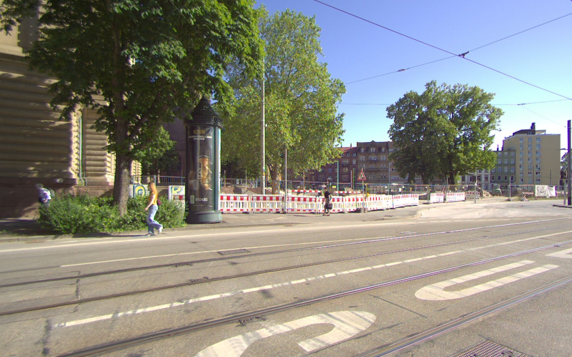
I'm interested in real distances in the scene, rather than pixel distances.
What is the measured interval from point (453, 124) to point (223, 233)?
6391 cm

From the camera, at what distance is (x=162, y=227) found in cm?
1075

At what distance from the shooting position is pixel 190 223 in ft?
40.7

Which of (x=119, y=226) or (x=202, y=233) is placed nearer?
(x=202, y=233)

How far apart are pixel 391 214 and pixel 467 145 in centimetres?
4822

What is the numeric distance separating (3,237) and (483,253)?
12789mm

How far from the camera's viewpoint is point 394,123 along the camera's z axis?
63468 millimetres

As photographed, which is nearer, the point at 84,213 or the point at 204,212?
the point at 84,213

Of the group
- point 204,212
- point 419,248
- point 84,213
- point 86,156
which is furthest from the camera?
point 86,156

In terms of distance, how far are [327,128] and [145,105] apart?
23.9 metres

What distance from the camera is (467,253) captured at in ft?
22.5

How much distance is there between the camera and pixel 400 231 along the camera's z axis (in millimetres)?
10087

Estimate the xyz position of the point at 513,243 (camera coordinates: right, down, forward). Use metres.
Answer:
(5.93, 1.64, 8.05)

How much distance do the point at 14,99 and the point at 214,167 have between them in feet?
31.3

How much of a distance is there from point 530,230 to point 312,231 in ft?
24.1

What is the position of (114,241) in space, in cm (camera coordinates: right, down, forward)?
(-467, 166, 874)

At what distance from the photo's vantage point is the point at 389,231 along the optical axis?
408 inches

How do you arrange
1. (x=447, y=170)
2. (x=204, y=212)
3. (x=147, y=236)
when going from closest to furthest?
1. (x=147, y=236)
2. (x=204, y=212)
3. (x=447, y=170)

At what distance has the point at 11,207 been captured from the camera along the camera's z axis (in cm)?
1427

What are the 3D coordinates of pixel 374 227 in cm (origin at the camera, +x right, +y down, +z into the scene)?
(324, 173, 1148)

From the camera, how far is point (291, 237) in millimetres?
9355

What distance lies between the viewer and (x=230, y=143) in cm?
3126

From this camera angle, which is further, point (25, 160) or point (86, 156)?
point (86, 156)
